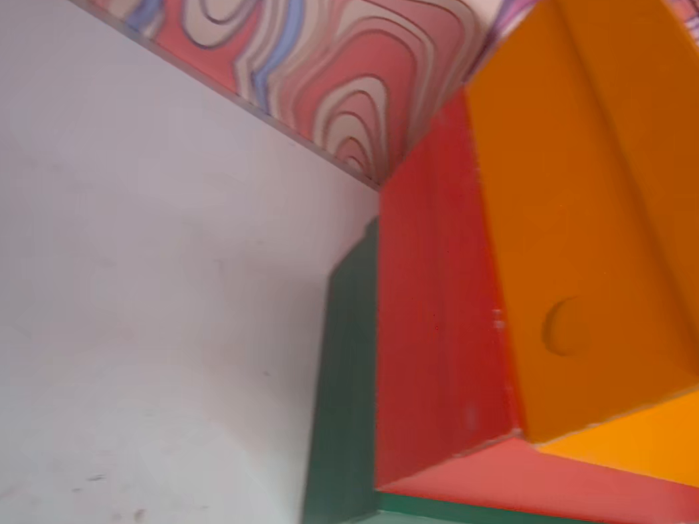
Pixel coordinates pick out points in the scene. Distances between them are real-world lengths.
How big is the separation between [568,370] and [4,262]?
365 millimetres

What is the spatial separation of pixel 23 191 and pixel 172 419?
19.2 cm

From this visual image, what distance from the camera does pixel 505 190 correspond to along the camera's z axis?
0.791 feet

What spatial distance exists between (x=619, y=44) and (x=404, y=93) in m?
0.386

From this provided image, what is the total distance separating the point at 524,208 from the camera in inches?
8.75

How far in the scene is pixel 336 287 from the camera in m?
0.455

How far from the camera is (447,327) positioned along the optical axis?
247mm

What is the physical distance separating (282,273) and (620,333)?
1.151 feet

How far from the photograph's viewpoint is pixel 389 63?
0.544 metres

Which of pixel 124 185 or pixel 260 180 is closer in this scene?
pixel 124 185

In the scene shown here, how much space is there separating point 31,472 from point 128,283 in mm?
137

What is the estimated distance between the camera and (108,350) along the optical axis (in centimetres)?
34.6

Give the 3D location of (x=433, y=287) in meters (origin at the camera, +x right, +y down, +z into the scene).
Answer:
(0.053, 0.015, 0.273)

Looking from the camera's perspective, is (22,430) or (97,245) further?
(97,245)

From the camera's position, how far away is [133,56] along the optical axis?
50.6cm

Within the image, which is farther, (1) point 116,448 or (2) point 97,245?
(2) point 97,245

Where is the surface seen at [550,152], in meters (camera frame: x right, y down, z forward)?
(0.101, -0.051, 0.218)

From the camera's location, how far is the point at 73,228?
38.1 cm

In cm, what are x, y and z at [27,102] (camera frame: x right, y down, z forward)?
(-25.1, -11.6, 41.9)

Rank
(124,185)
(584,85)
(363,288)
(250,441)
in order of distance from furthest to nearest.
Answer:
(124,185), (363,288), (250,441), (584,85)

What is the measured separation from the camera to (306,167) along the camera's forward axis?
562 mm

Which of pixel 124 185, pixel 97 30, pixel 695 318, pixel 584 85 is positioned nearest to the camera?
pixel 695 318

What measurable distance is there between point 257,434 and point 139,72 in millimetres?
353
